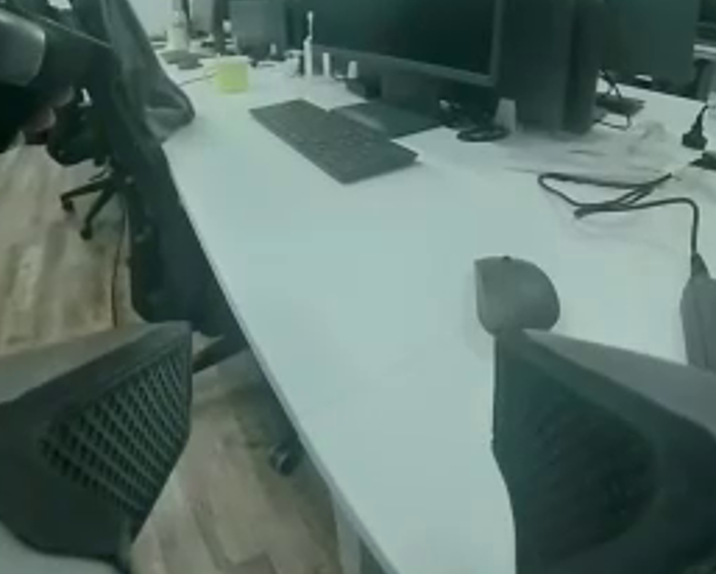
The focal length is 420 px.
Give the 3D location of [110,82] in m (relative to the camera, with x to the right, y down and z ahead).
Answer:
(-0.386, -0.286, 0.526)

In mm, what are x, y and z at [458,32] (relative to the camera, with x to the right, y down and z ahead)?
(159, -370, 540)

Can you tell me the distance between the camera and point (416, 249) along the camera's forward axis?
43.8 cm

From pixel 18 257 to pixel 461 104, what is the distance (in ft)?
6.46

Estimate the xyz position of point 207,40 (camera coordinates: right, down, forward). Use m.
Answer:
(-0.792, -1.218, 1.810)

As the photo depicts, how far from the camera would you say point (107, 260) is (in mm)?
1686

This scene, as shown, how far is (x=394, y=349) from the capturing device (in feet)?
1.10

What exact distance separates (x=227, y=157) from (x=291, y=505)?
79.0 cm

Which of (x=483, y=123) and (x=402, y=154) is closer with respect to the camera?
(x=402, y=154)

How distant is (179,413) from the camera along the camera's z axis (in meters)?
0.10

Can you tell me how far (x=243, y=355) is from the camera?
133.5 centimetres

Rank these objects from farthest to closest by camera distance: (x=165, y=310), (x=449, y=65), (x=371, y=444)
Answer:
(x=165, y=310), (x=449, y=65), (x=371, y=444)

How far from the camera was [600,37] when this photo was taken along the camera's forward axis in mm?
538

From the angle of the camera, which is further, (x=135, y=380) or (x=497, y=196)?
(x=497, y=196)

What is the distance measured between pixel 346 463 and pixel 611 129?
2.510 feet

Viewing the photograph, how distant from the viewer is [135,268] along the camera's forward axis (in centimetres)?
83.7

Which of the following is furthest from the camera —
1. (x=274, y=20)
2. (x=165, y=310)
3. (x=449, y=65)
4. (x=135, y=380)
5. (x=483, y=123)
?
(x=274, y=20)

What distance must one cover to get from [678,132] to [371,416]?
2.695ft

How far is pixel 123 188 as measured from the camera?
74.4cm

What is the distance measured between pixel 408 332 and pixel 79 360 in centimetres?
28.9

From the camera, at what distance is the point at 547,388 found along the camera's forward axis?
0.272ft

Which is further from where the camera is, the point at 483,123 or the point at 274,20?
the point at 274,20

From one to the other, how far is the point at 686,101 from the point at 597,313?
0.95 metres
